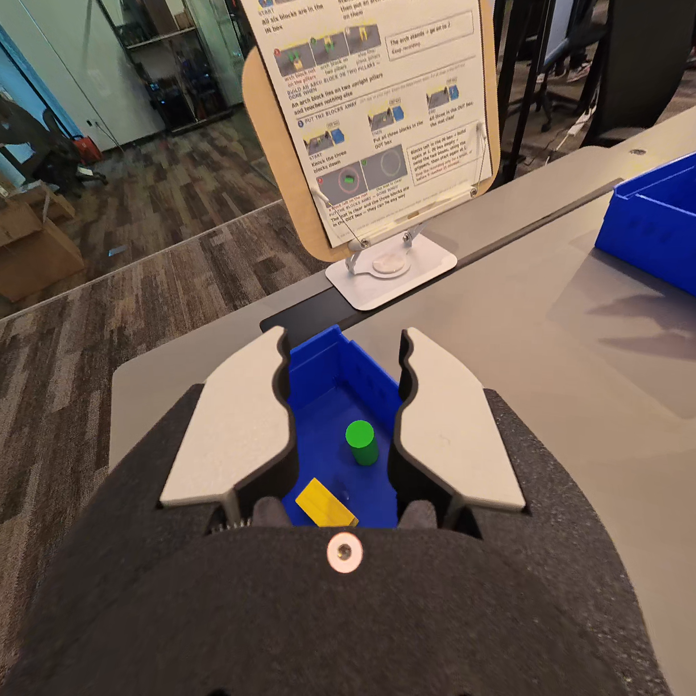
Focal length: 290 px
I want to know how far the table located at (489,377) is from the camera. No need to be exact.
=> ~40 centimeters
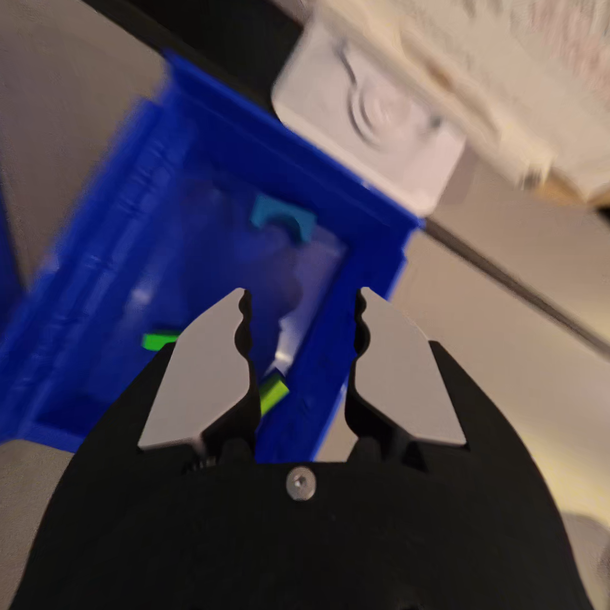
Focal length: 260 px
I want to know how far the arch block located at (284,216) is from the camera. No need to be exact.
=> ~26 centimeters
